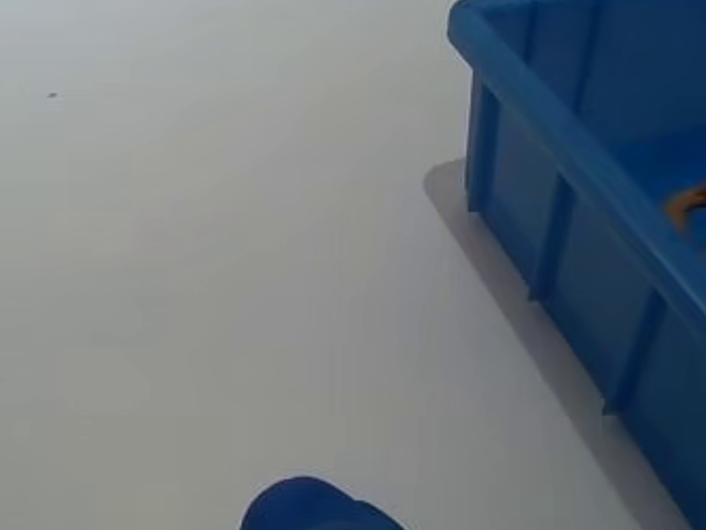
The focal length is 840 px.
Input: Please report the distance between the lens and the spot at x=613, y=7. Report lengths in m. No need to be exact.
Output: The depth is 0.27 metres.
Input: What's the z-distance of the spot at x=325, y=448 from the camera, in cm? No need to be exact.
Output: Somewhere near 24 centimetres.
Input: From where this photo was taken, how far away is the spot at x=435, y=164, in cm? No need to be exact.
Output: 32 centimetres or so.
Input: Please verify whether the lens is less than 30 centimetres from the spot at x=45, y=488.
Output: Yes
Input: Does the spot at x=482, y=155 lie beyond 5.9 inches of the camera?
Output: Yes
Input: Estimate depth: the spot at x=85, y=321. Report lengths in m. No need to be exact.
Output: 0.27 metres from the camera.
